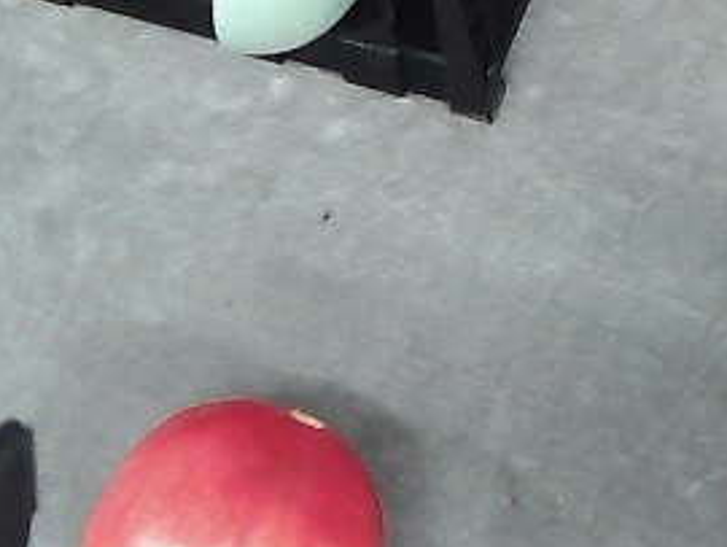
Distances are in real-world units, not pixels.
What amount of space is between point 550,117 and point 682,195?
0.052m

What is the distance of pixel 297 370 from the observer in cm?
39.6

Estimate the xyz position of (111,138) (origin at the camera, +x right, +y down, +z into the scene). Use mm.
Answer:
(-92, -49, 445)

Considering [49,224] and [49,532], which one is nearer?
[49,532]

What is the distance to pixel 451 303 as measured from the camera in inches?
15.48

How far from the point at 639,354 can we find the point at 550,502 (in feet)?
0.172

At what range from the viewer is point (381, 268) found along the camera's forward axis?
40.3 cm

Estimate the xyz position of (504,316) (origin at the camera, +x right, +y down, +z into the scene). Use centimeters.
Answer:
(4.5, 1.4, 38.8)

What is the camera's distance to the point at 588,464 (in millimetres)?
365

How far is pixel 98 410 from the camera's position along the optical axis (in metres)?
0.405

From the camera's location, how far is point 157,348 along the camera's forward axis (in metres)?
0.409

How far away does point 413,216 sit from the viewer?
1.336ft

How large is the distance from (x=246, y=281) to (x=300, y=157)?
4.9 centimetres

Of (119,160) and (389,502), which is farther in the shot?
(119,160)

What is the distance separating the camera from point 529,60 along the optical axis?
42.0 cm

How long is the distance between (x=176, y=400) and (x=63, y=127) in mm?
119

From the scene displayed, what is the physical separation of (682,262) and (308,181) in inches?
5.07

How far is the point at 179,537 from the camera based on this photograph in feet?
1.013

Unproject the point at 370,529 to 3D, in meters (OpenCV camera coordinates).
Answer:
(0.002, 0.067, 0.327)

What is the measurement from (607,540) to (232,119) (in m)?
0.194
